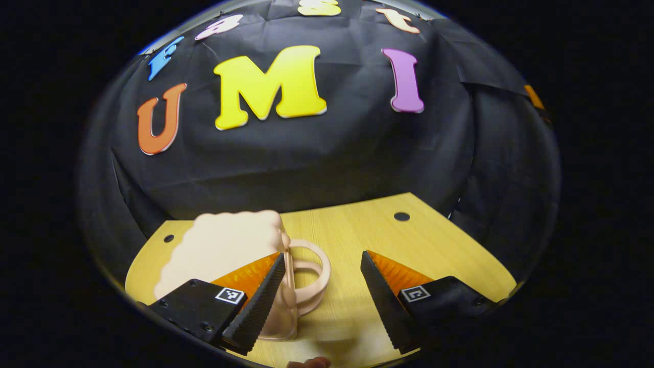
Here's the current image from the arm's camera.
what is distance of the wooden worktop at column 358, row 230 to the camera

43.2 centimeters

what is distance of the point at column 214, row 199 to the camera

45.6 centimeters

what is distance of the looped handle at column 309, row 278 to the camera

28.7 centimeters

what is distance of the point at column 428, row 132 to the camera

49.0 centimeters

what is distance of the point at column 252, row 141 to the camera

41.3 centimeters

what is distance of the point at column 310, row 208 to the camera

53.4 centimeters

